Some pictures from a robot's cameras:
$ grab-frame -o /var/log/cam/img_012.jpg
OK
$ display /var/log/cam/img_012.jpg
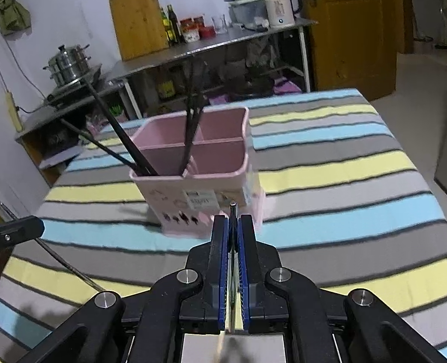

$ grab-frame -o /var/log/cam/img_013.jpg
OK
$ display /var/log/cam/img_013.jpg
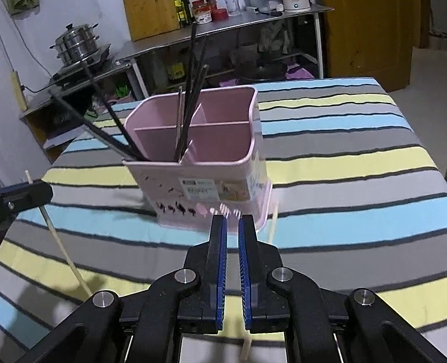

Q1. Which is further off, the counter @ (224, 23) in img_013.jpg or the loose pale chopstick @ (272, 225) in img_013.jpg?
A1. The counter

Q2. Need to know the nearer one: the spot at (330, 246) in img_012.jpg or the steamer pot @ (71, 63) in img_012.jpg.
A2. The spot at (330, 246) in img_012.jpg

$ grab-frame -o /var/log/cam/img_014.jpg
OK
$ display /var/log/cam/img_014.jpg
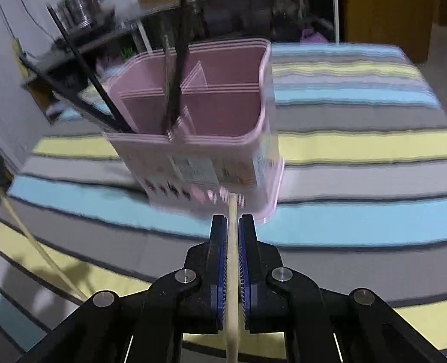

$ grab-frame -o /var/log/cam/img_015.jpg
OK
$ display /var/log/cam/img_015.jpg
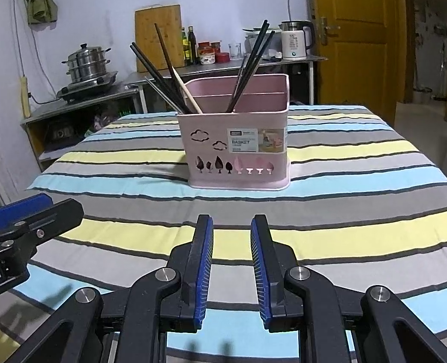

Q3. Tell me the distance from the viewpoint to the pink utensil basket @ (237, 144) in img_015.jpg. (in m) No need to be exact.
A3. ~0.33 metres

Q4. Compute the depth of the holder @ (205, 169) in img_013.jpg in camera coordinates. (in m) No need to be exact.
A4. ~0.25 metres

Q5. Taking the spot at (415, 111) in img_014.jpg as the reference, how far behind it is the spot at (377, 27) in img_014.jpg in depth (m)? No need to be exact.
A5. ~0.95 metres

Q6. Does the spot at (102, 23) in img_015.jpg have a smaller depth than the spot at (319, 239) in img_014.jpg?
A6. Nope

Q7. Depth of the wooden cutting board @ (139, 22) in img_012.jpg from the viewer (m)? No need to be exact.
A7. ~1.35 metres

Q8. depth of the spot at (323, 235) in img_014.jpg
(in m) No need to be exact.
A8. ~0.22 metres

